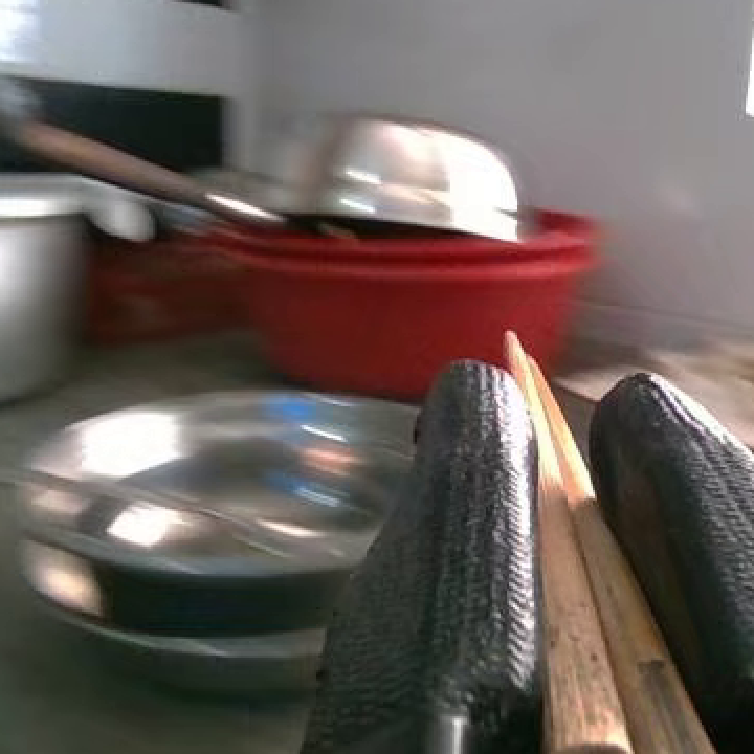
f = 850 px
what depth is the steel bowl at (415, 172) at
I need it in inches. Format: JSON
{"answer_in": 22.3}
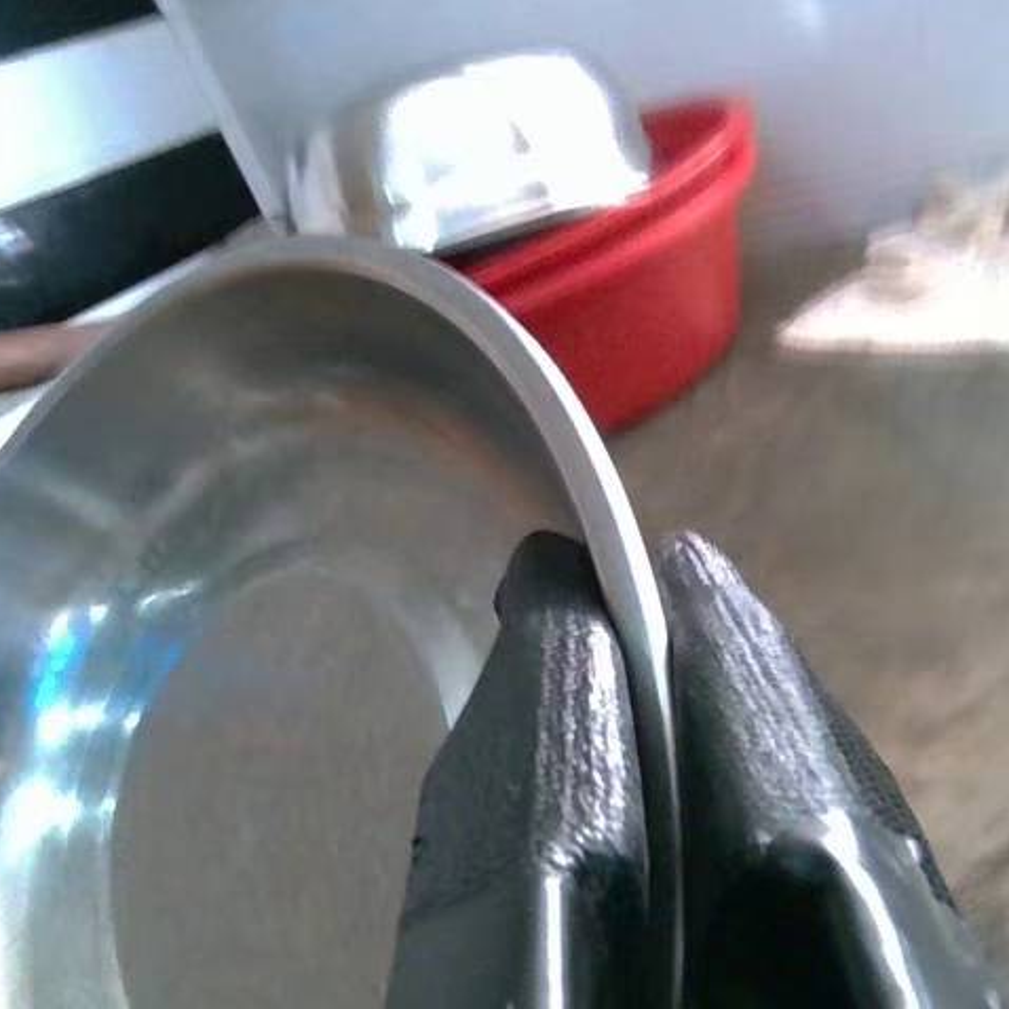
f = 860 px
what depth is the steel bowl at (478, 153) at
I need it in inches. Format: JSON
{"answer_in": 15.5}
